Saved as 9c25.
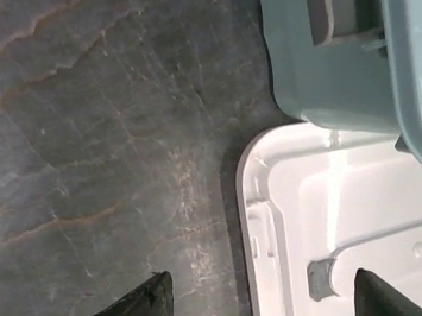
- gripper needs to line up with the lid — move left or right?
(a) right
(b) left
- (a)
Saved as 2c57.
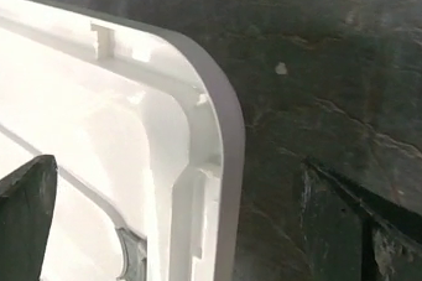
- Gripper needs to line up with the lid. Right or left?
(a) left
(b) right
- (a)
